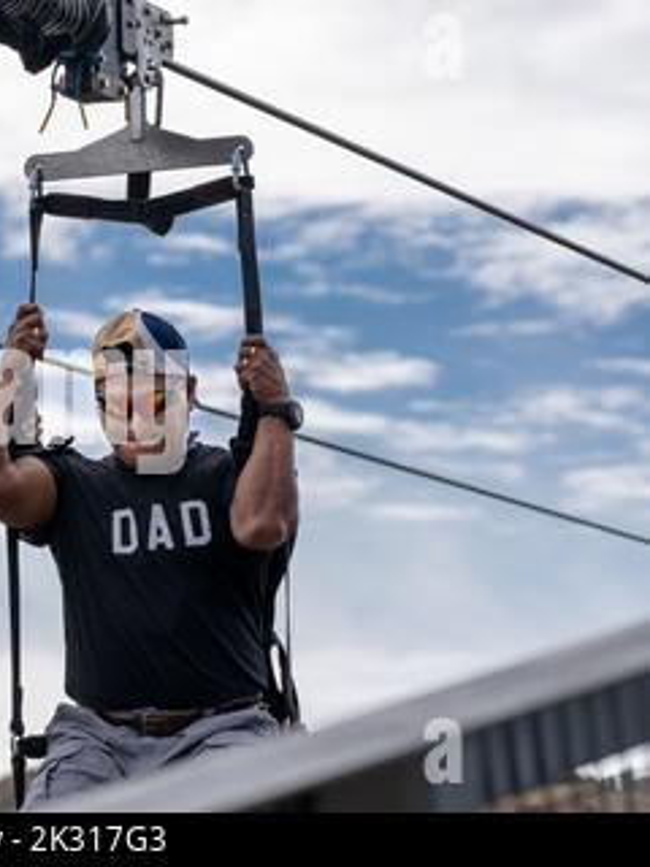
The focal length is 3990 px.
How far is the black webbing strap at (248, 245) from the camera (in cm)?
981.6
